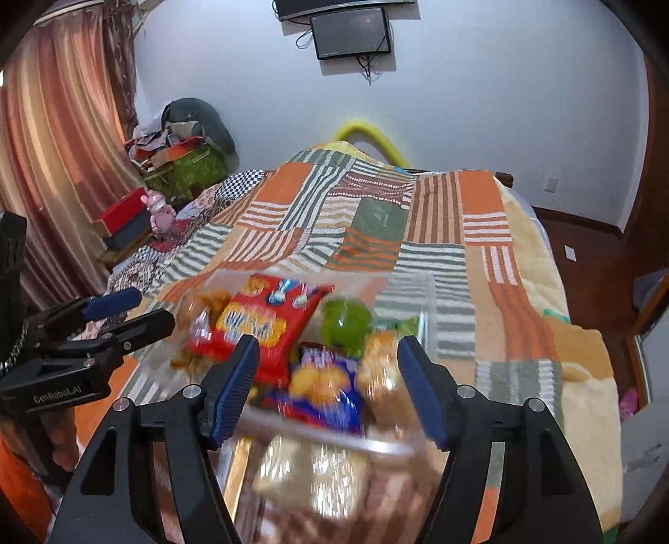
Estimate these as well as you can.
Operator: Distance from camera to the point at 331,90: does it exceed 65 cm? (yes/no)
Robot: yes
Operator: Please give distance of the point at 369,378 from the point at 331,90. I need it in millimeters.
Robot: 1520 mm
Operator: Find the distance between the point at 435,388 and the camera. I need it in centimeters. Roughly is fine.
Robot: 8 cm
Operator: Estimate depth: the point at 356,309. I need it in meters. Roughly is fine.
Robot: 0.23 m
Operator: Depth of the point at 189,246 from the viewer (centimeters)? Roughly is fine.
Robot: 58 cm
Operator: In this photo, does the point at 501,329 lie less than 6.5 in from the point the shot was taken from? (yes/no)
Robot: no
